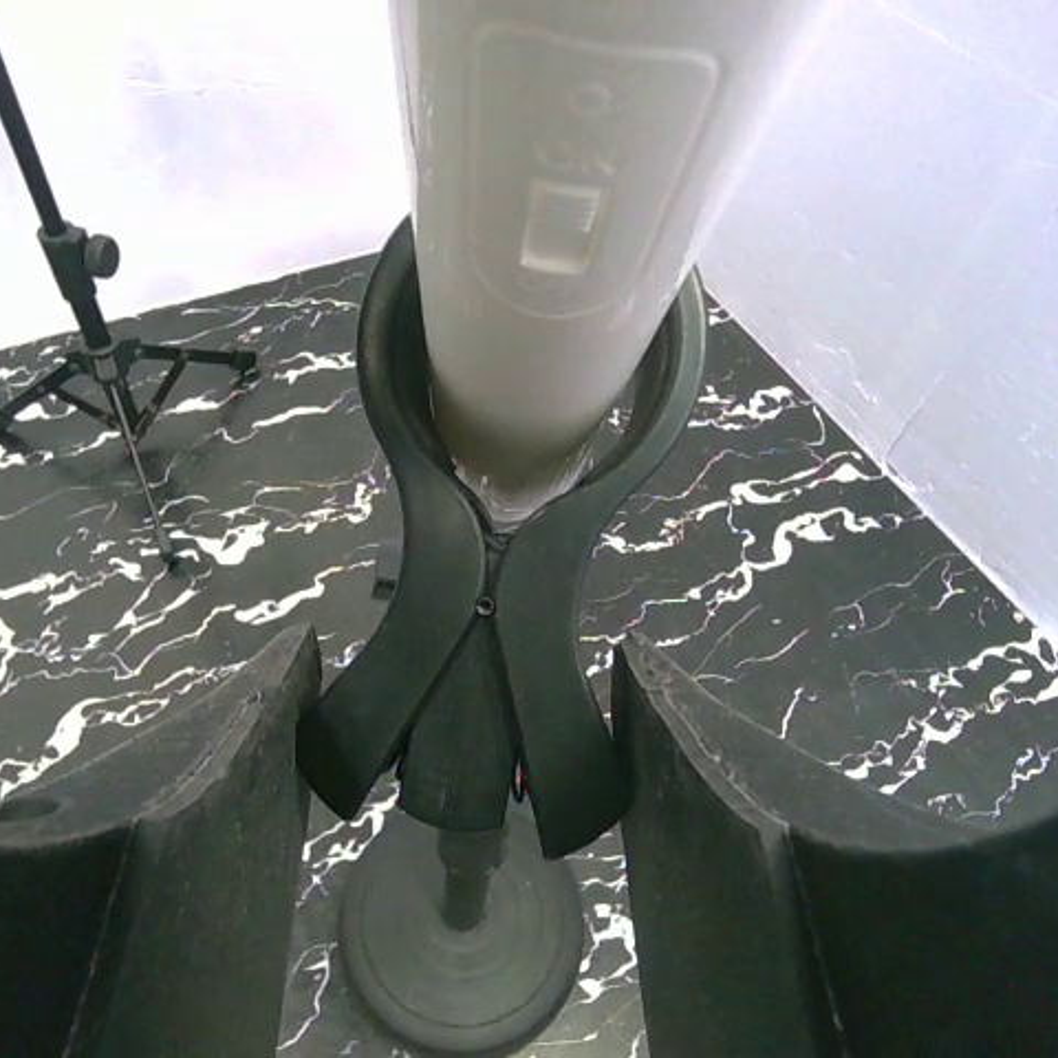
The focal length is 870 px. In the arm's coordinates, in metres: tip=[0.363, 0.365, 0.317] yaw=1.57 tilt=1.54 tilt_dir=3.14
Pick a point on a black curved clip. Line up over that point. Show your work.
Black curved clip: pixel (468, 693)
Going straight down, the gripper lands at: (468, 652)
Error right in the picture ≈ -0.001 m
Error up in the picture ≈ -0.016 m
Picture right, in the arm's axes = (cos(yaw), sin(yaw)) = (cos(1.57), sin(1.57)) = (0.001, 1.000)
Picture up, in the arm's axes = (-sin(yaw), cos(yaw)) = (-1.000, 0.001)
Move = error right * picture right + error up * picture up = -0.001 * (0.001, 1.000) + (-0.016) * (-1.000, 0.001) = (0.016, -0.001) m
Target = tip + move = (0.363, 0.365) + (0.016, -0.001) = (0.379, 0.364) m
Length of the move = sqrt(0.016^2 + (-0.001)^2) = 0.016 m
Lined up already (within 0.02 m)? 0.016 < 0.02, so yes
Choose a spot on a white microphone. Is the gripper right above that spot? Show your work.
White microphone: pixel (580, 131)
Going straight down, the gripper lands at: (468, 652)
Error right in the picture ≈ 0.005 m
Error up in the picture ≈ -0.008 m, ignoring height (the point only appears above the landing spot because of the viewpoint)
Picture right, in the arm's axes = (cos(yaw), sin(yaw)) = (cos(1.57), sin(1.57)) = (0.001, 1.000)
Picture up, in the arm's axes = (-sin(yaw), cos(yaw)) = (-1.000, 0.001)
Move = error right * picture right + error up * picture up = 0.005 * (0.001, 1.000) + (-0.008) * (-1.000, 0.001) = (0.008, 0.005) m
Target = tip + move = (0.363, 0.365) + (0.008, 0.005) = (0.371, 0.370) m
Length of the move = sqrt(0.008^2 + 0.005^2) = 0.009 m
Lined up (within 0.02 m)? 0.009 < 0.02, so yes
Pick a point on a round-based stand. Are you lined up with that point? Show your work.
Round-based stand: pixel (459, 990)
Going straight down, the gripper lands at: (468, 652)
Error right in the picture ≈ 0.008 m
Error up in the picture ≈ 0.004 m
Picture right, in the arm's axes = (cos(yaw), sin(yaw)) = (cos(1.57), sin(1.57)) = (0.001, 1.000)
Picture up, in the arm's axes = (-sin(yaw), cos(yaw)) = (-1.000, 0.001)
Move = error right * picture right + error up * picture up = 0.008 * (0.001, 1.000) + 0.004 * (-1.000, 0.001) = (-0.004, 0.008) m
Target = tip + move = (0.363, 0.365) + (-0.004, 0.008) = (0.359, 0.373) m
Length of the move = sqrt((-0.004)^2 + 0.008^2) = 0.009 m
Lined up (within 0.02 m)? 0.009 < 0.02, so yes
